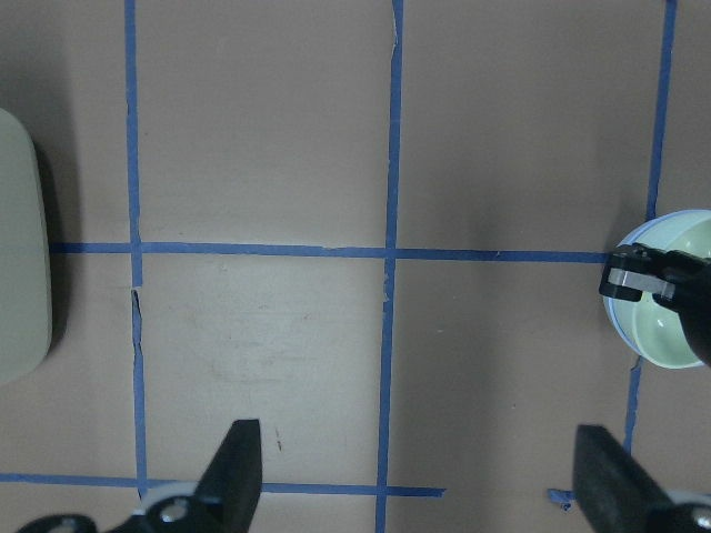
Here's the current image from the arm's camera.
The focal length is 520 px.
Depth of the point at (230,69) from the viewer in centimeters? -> ~47 centimetres
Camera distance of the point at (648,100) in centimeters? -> ~46 centimetres
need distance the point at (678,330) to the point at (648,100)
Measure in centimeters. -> ~21 centimetres
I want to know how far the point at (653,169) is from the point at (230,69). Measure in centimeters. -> ~40 centimetres
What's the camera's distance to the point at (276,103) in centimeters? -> ~47 centimetres
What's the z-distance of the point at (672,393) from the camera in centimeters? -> ~50 centimetres
